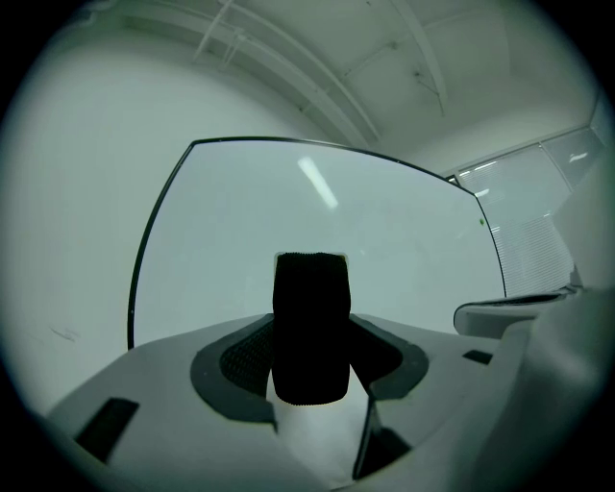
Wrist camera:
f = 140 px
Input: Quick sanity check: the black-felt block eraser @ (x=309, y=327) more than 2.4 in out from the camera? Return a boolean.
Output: True
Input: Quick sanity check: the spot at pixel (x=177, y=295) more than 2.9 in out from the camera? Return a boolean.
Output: True
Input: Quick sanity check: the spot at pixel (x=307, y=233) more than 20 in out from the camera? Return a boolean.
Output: False
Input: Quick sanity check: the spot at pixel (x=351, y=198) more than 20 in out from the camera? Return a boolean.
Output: False
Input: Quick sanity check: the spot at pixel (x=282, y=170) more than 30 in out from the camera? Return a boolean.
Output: False
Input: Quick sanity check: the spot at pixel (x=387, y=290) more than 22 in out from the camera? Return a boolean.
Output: False
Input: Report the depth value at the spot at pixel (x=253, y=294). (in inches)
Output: 8.0
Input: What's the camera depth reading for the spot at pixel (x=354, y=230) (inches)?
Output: 10.6
